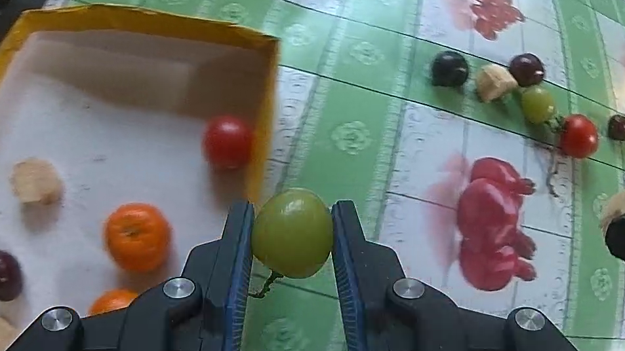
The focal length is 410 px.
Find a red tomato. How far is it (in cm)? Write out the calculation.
Position in the image: (228, 141)
Endpoints: (227, 115), (227, 173)
Size in the image = 173 - 115 = 58 px
Real size ≈ 3.2 cm
Depth = focal length * real size / size in the image = 410 * 3.2 / 58 = 22.6 cm
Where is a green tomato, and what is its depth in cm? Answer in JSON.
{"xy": [292, 232], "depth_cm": 10.9}
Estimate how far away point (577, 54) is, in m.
0.302
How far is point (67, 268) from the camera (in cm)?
19.1
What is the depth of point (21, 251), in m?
0.190
